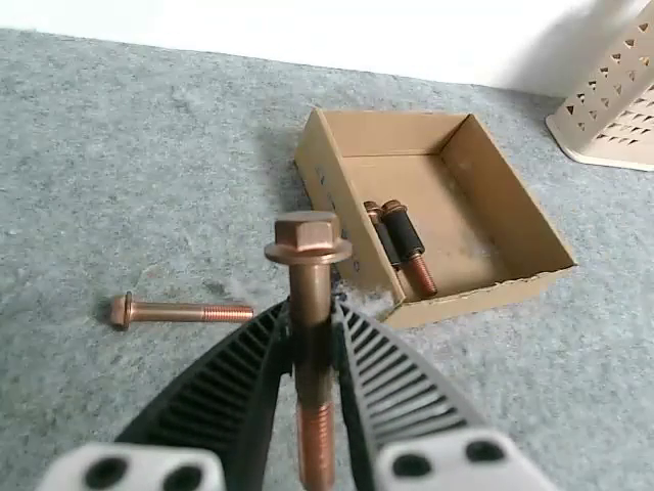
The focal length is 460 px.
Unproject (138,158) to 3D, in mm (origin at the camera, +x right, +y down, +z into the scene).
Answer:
(-126, -58, 311)

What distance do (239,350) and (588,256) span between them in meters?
0.39

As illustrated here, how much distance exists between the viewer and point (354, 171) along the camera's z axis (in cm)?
37.1

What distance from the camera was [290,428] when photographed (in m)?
0.24

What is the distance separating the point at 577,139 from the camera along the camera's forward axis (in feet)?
1.60

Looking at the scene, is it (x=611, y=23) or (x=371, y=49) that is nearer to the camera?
(x=371, y=49)

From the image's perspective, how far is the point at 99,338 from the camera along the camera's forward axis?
236mm

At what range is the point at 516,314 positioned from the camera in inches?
13.39

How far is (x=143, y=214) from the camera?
28.6cm

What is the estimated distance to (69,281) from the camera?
0.813 feet

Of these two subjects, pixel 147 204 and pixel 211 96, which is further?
pixel 211 96

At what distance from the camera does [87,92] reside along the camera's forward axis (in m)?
0.33

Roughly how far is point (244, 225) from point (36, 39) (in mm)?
217

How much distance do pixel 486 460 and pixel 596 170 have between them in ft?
1.70

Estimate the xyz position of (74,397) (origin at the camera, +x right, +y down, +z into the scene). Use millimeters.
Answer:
(-118, 71, 216)

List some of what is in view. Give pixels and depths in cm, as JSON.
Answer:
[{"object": "perforated beige basket", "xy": [613, 114], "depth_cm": 45.3}, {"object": "copper bolt", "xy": [308, 240], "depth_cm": 11.0}]

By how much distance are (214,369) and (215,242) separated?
0.653 ft

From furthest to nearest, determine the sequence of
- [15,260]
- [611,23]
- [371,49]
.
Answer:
[611,23], [371,49], [15,260]
